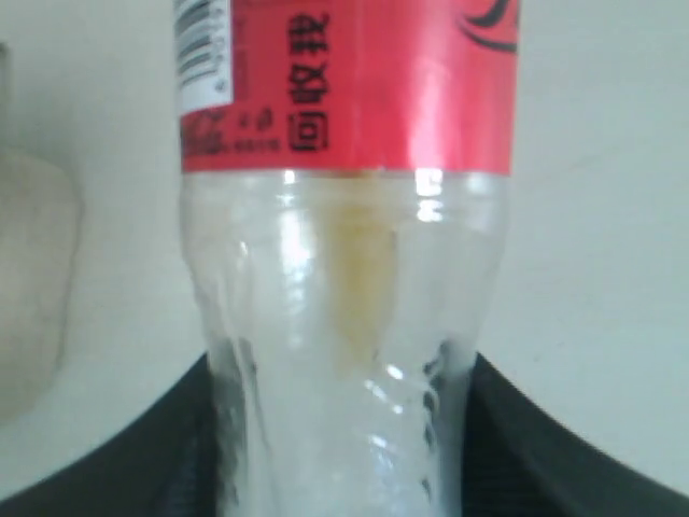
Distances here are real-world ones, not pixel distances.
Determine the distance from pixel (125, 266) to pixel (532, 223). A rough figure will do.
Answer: around 14 cm
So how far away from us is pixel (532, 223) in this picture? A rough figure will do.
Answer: around 17 cm
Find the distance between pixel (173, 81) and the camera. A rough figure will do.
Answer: around 18 cm
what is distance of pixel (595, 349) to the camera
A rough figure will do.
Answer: around 17 cm
